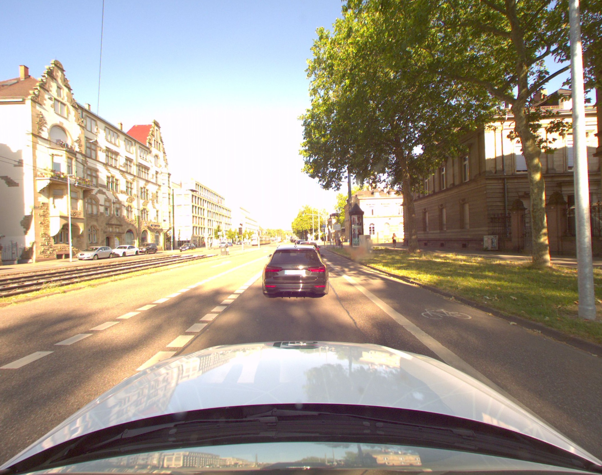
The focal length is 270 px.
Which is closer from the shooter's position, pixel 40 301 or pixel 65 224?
pixel 40 301

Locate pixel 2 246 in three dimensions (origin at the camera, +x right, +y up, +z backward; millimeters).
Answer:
(-29581, -865, -25983)

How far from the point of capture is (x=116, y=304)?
6.56m

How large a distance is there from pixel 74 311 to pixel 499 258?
17256 mm

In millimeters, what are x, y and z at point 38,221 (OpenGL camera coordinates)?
(-26434, 1598, -26560)

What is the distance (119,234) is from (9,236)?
1343cm

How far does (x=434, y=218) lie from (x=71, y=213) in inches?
1536

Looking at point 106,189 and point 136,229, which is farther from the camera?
point 136,229

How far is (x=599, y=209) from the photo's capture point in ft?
43.3

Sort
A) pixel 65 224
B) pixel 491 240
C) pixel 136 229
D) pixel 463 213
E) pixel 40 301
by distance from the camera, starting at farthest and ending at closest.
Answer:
pixel 136 229 → pixel 65 224 → pixel 463 213 → pixel 491 240 → pixel 40 301

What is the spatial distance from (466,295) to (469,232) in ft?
61.2

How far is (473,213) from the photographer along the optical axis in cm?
2194

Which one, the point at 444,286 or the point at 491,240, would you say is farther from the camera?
the point at 491,240

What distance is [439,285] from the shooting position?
26.7 feet

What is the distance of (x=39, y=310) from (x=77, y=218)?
31.4 m

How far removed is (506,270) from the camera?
9784 millimetres

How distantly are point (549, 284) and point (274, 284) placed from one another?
22.1ft

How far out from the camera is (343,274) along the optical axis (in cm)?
1229

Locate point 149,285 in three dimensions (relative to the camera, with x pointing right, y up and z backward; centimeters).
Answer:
(-530, -166, -938)

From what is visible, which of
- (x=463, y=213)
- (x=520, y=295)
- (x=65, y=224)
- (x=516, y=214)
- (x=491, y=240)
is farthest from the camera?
(x=65, y=224)

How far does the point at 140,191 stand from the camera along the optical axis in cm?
4524

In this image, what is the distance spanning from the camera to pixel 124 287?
9163mm

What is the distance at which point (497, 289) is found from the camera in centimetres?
693
